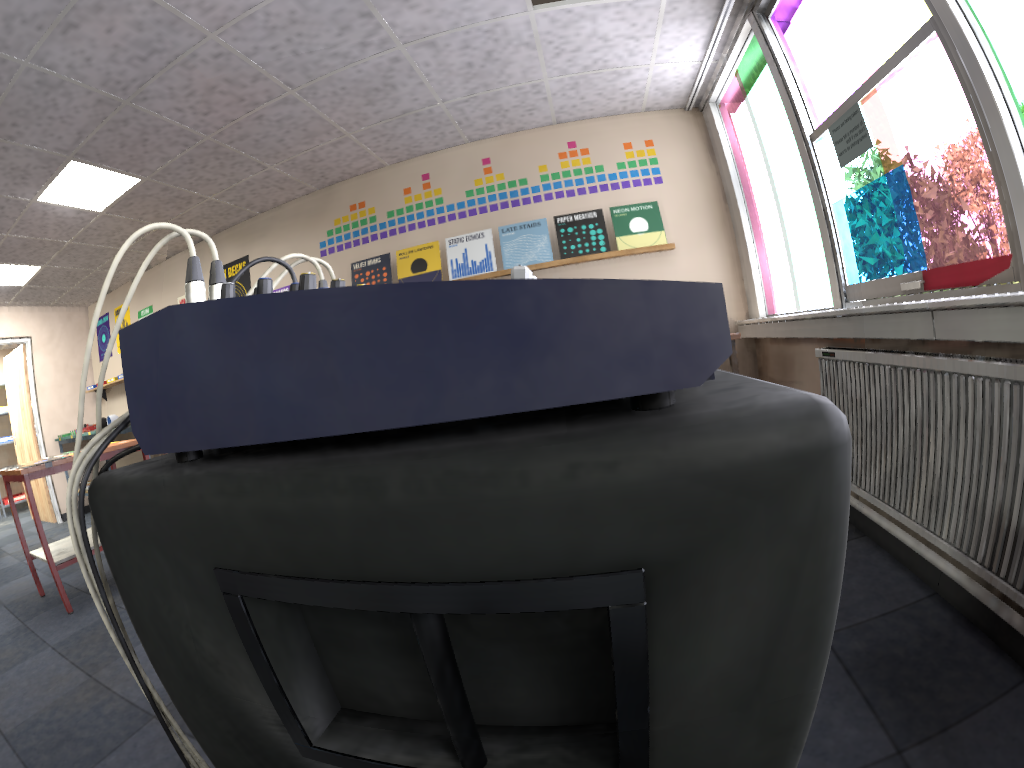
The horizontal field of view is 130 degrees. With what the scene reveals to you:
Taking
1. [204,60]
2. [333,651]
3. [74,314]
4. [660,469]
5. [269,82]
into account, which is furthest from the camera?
[74,314]

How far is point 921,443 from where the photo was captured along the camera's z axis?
0.932 m

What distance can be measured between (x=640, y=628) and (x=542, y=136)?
3.038m

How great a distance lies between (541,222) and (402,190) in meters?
1.007

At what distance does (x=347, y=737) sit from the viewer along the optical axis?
0.249m

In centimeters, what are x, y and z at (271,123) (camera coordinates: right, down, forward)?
(-130.8, -141.7, 192.2)

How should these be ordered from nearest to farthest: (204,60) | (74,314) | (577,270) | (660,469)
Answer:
(660,469) < (204,60) < (577,270) < (74,314)

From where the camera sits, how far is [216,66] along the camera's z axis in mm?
1310

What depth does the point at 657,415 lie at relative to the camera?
0.203 m

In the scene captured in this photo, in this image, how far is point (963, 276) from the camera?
2.426ft

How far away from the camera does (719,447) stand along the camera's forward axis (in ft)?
0.569

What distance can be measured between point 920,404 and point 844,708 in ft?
2.807

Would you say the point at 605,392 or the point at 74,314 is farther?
the point at 74,314

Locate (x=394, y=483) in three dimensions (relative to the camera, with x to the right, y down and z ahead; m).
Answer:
(-0.054, 0.046, 0.200)

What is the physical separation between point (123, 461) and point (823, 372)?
6157 mm

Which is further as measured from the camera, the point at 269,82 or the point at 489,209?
the point at 489,209

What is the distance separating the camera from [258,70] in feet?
4.766

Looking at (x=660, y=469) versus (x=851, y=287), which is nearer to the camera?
(x=660, y=469)

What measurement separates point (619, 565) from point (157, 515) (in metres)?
0.298

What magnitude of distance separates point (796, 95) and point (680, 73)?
3.052 feet

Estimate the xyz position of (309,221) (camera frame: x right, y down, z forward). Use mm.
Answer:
(-1524, -1223, 3006)

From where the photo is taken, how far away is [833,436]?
0.535 feet

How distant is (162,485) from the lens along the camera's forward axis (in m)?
0.238
